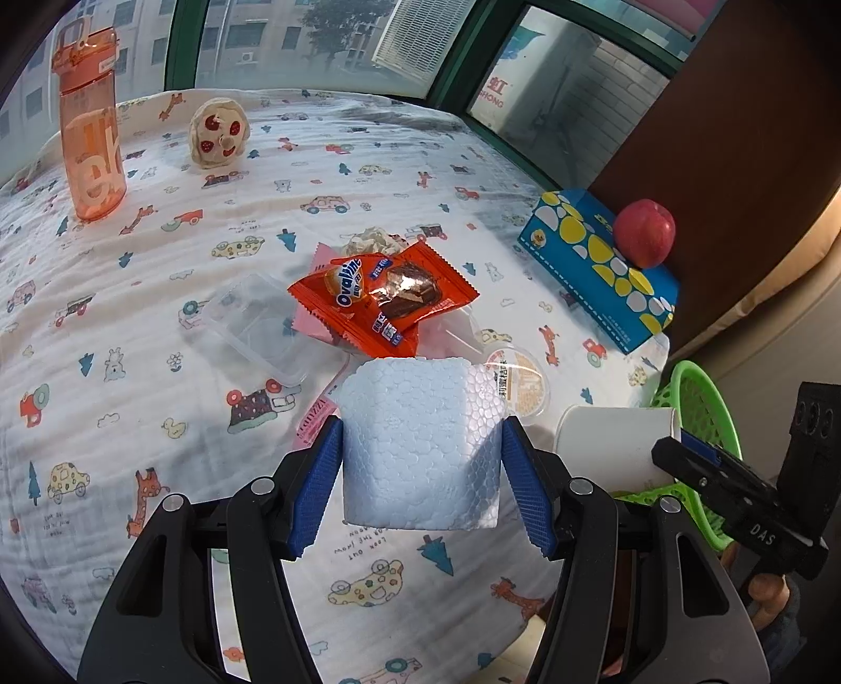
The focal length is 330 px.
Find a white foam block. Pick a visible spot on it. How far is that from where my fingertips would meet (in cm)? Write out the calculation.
Where the fingertips would meet: pixel (422, 425), depth ≈ 13.1 cm
White foam block: pixel (417, 444), depth ≈ 10.4 cm
Ahead = object depth − fingertip depth = 10.4 − 13.1 = -2.7 cm
Right of the fingertips ≈ -0.2 cm
Down from the fingertips ≈ 0.0 cm
Total distance = √(ahead² + right² + down²) = √((-2.7)² + (-0.2)² + 0.0²) = 2.7 cm
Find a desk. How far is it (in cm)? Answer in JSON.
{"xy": [159, 369], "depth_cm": 17.1}
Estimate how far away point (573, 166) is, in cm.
101.1
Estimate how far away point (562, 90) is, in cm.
76.9
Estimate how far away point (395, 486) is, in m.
0.098
